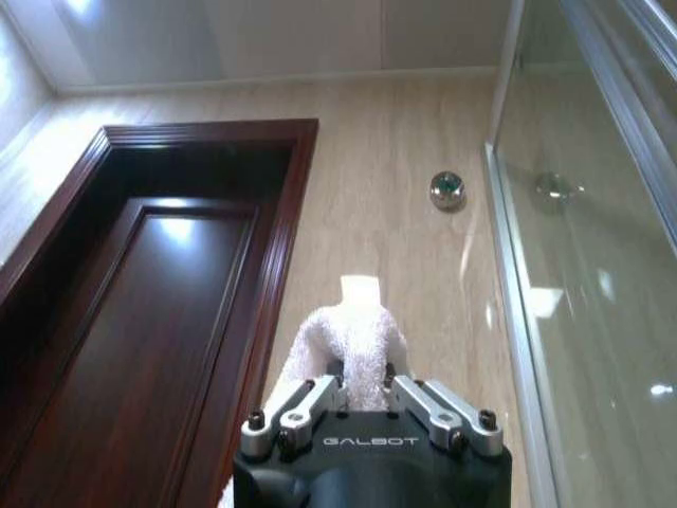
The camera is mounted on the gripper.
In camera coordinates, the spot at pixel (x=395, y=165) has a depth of 101.2 cm.
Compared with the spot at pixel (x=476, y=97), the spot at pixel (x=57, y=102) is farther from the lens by 33.5 cm.
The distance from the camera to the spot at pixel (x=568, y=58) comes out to 58.6 cm.
